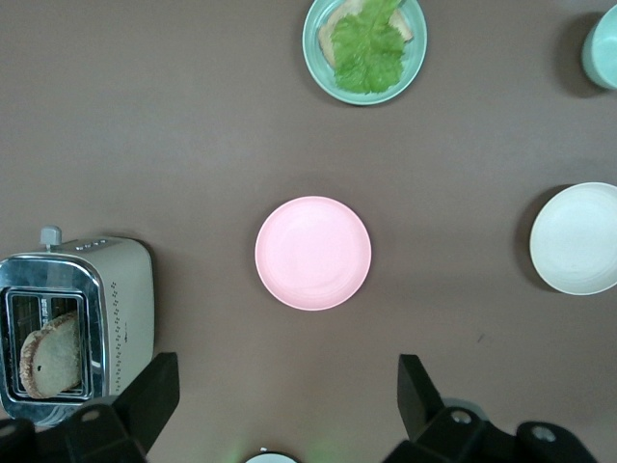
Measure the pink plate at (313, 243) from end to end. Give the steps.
True span: about 19.9 cm
Edge pixels: (255, 253), (370, 253)
Span in pixels = 370 - 255 = 115 px
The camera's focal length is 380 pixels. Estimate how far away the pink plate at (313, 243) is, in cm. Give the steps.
Depth = focal length * true span / span in pixels = 380 * 19.9 / 115 = 65.8 cm
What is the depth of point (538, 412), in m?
0.712
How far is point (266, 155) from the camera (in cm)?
64.3
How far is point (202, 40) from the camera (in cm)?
61.5
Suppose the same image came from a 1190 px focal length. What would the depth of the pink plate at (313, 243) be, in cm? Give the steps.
Depth = focal length * true span / span in pixels = 1190 * 19.9 / 115 = 205.9 cm
